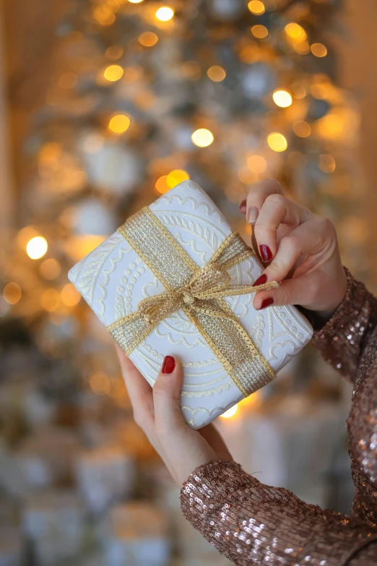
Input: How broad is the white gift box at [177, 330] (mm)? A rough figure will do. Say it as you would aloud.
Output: One hundred twenty-five millimetres.
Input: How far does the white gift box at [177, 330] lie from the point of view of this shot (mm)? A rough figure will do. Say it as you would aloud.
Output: Six hundred fifty-nine millimetres.
